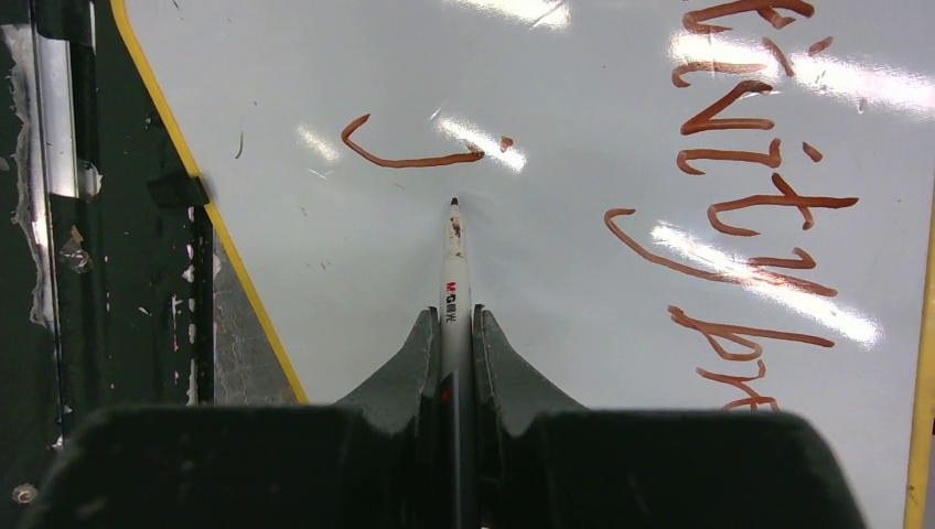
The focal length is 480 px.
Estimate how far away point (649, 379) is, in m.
0.199
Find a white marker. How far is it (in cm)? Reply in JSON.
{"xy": [455, 280], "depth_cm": 15.2}
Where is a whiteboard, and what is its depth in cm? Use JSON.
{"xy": [618, 237], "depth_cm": 17.7}
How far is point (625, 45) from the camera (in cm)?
15.0
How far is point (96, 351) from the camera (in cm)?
24.3
